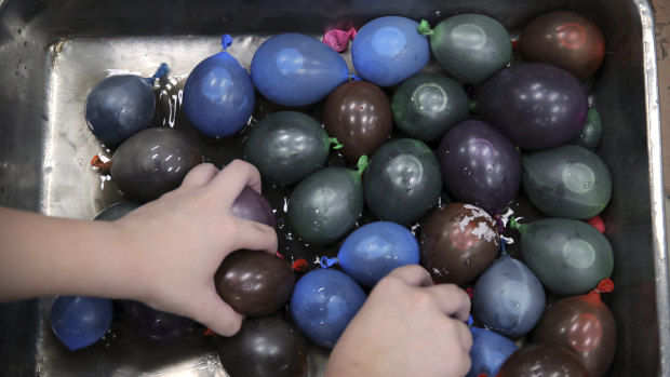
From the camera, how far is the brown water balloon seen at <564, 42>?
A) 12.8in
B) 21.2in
B) 21.2in
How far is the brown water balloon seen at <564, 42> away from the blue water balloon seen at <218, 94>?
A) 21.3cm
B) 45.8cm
A) 21.3cm
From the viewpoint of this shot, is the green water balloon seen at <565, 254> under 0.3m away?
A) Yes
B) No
B) No
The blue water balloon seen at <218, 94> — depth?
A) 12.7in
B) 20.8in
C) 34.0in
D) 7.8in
B) 20.8in
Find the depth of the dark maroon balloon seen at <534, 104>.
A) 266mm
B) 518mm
B) 518mm
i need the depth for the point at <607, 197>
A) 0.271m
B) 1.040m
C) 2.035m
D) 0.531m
D) 0.531m
